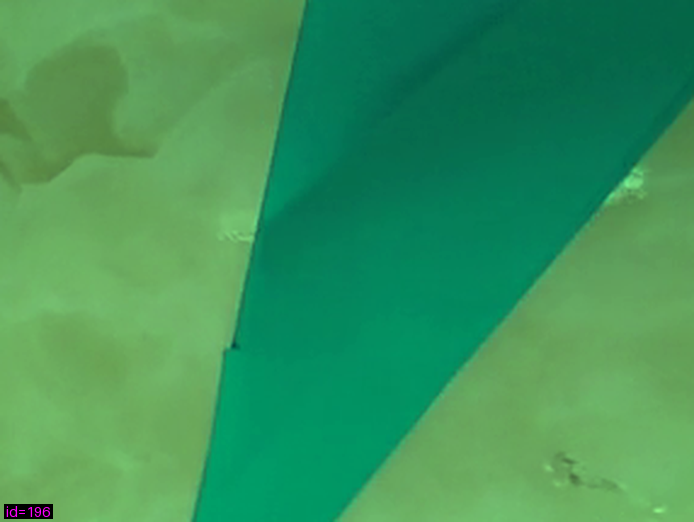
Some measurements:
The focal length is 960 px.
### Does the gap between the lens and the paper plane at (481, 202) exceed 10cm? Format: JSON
{"answer": true}

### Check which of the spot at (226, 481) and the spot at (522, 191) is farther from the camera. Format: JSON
{"answer": "spot at (226, 481)"}

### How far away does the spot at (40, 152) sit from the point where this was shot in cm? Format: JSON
{"answer_cm": 20.7}

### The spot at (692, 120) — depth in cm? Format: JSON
{"answer_cm": 16.4}

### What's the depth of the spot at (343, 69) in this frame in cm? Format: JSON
{"answer_cm": 18.2}

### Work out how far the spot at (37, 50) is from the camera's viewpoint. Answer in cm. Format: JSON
{"answer_cm": 20.4}

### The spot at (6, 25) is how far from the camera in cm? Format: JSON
{"answer_cm": 20.6}

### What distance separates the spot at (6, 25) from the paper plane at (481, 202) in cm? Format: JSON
{"answer_cm": 11.2}

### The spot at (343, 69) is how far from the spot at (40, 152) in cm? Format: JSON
{"answer_cm": 7.2}

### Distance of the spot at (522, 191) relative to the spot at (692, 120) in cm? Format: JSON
{"answer_cm": 3.1}

